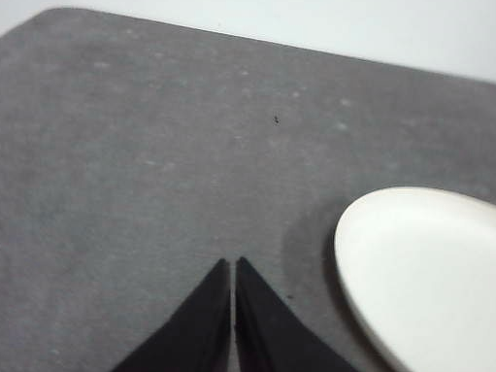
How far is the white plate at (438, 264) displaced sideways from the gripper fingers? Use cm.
right by 14.8
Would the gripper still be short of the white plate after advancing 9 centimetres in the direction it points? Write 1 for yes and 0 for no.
1
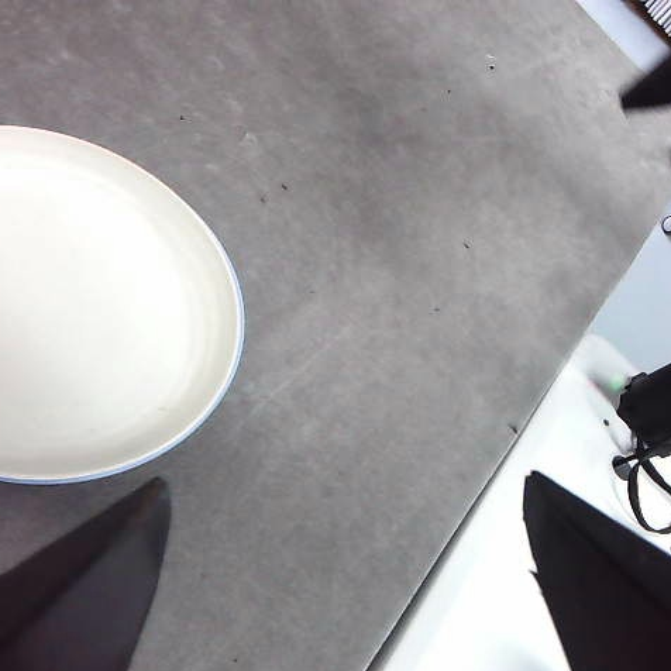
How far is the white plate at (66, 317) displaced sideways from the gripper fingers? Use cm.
left by 15.1
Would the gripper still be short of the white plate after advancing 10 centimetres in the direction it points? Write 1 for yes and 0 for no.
1
